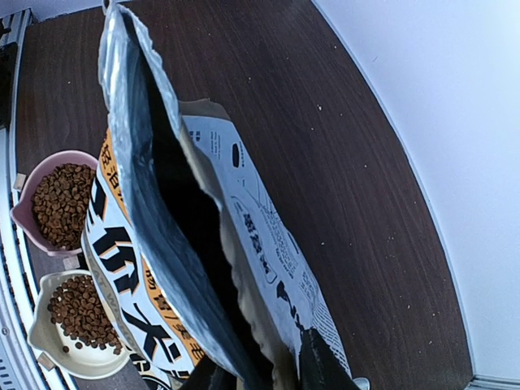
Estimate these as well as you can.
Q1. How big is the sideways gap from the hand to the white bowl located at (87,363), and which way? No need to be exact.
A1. Left by 21 cm

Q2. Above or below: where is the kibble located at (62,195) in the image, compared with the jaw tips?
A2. Above

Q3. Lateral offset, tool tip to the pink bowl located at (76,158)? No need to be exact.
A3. Left by 23 cm

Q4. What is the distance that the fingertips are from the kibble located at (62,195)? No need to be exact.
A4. 30 cm

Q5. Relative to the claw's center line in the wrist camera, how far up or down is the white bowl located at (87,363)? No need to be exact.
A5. Down by 19 cm

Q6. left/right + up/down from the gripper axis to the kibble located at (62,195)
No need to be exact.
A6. Left by 24 cm, then down by 2 cm

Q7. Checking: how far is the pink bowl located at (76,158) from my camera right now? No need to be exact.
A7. 29 cm

